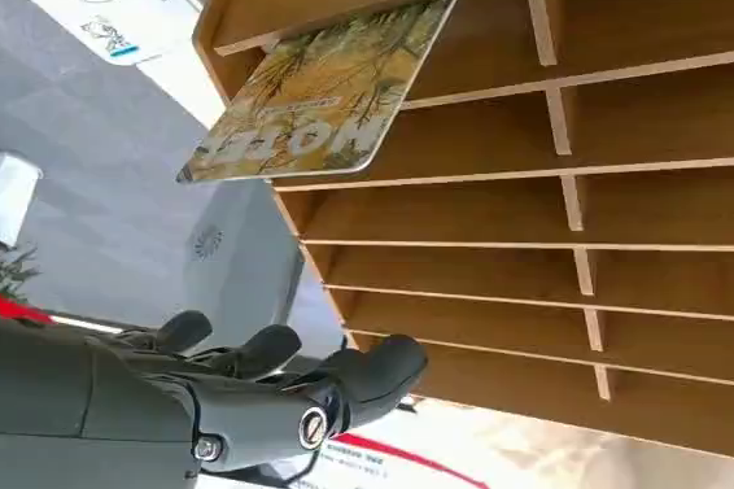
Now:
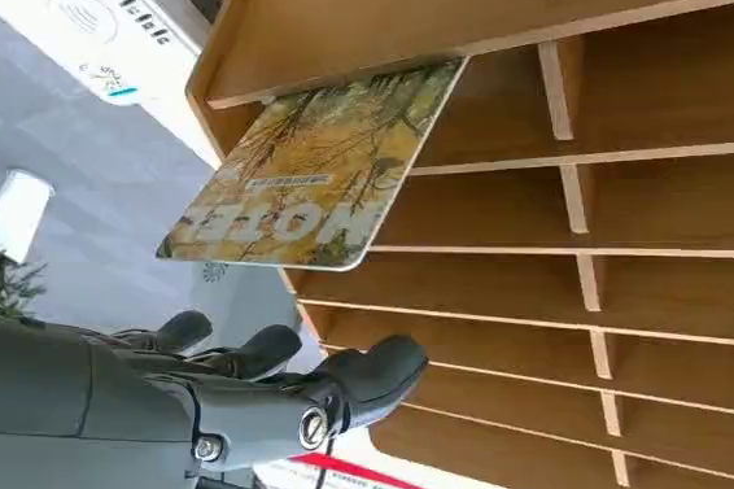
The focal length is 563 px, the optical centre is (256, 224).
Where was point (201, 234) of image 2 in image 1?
[219, 158]
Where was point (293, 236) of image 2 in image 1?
[306, 150]
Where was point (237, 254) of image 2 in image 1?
[255, 170]
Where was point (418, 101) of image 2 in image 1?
[415, 31]
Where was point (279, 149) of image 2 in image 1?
[287, 82]
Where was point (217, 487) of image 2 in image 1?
hidden
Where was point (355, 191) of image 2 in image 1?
[362, 108]
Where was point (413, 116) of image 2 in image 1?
[411, 43]
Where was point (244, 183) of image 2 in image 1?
[256, 113]
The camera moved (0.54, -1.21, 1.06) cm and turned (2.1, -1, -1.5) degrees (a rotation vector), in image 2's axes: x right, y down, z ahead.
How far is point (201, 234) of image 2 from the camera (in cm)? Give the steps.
Match in image 1: (219, 158)
Lens distortion: small
Without the rotation = (219, 158) rotated by (-2.1, 1, 1.5) degrees = (230, 178)
Disparity in y = 178 - 234 = -56 px
Pixels from centre = 178 - 224 = -46 px
Depth = (focal length × move down - pixels from centre × move ahead) / disparity = (563 × (-1.21) - (-46) × 1.06) / (-56) = (-681.23 - (-48.76)) / (-56) = -632.47 / (-56) = 11.3 cm
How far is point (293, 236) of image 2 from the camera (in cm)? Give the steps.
Match in image 1: (306, 150)
Lens distortion: small
Without the rotation = (306, 150) rotated by (-2.1, 1, 1.5) degrees = (317, 172)
Disparity in y = 172 - 236 = -64 px
Pixels from centre = 172 - 224 = -52 px
Depth = (focal length × move down - pixels from centre × move ahead) / disparity = (563 × (-1.21) - (-52) × 1.06) / (-64) = (-681.23 - (-55.12)) / (-64) = -626.11 / (-64) = 9.8 cm
